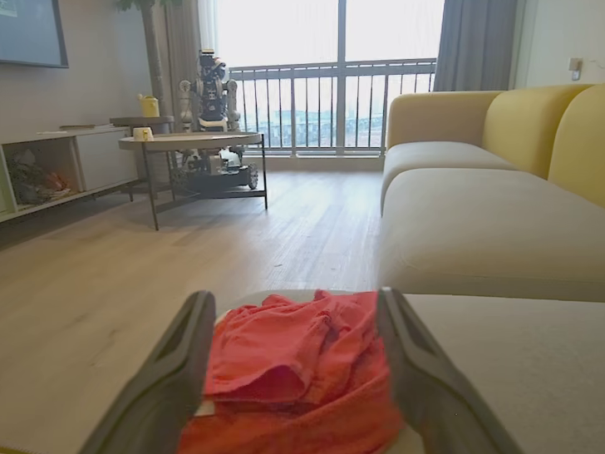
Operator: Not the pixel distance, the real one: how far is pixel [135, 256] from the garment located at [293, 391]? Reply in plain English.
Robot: 1.74 meters
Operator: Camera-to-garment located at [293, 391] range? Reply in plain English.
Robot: Close to 0.27 meters.
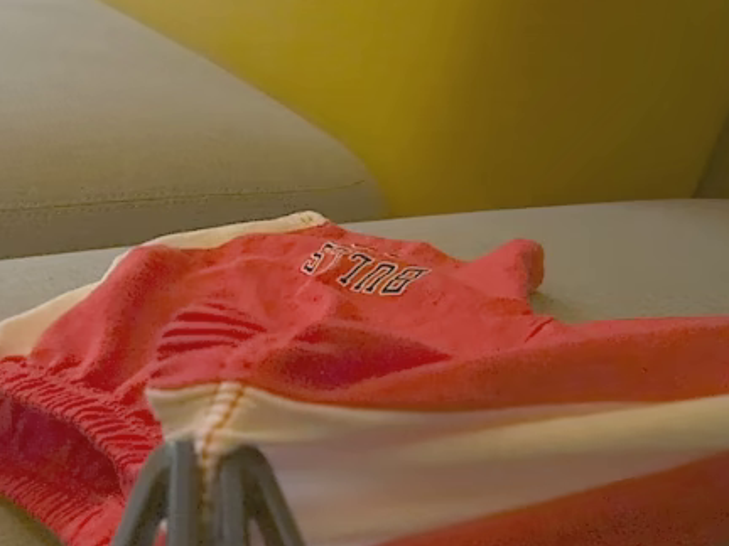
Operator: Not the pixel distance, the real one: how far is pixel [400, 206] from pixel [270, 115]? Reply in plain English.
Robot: 0.15 meters
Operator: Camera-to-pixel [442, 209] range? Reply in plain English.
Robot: Close to 0.79 meters.
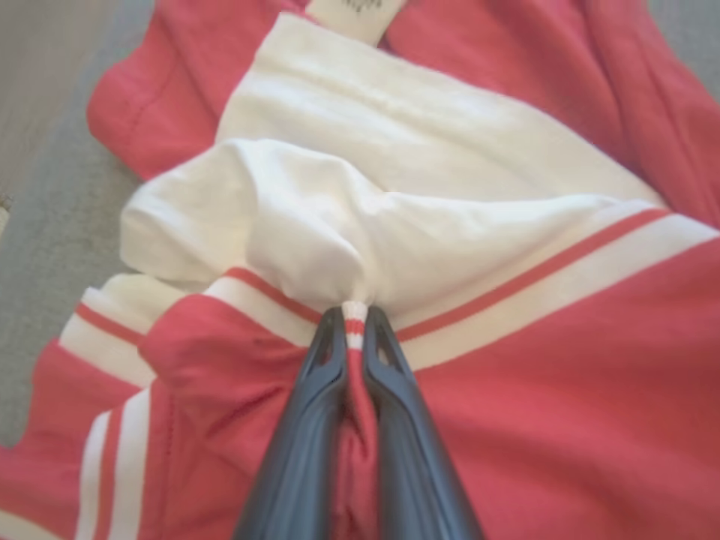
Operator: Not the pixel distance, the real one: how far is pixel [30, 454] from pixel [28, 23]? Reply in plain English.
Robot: 0.79 meters
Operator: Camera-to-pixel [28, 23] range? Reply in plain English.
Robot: Close to 0.56 meters.
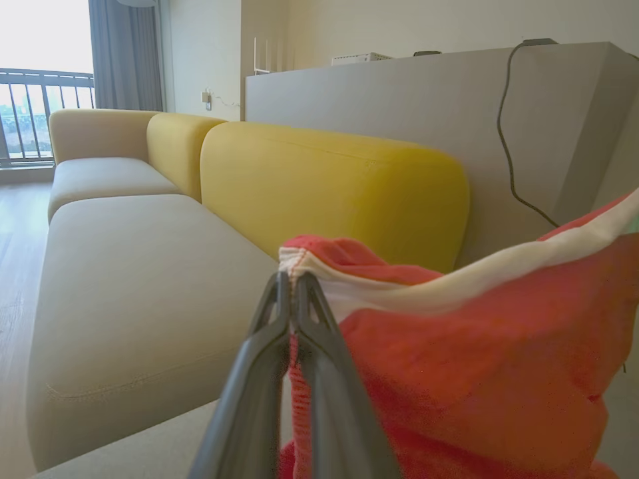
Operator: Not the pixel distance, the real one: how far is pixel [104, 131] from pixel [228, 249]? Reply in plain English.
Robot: 2.06 meters
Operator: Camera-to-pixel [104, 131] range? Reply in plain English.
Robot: Close to 2.27 meters.
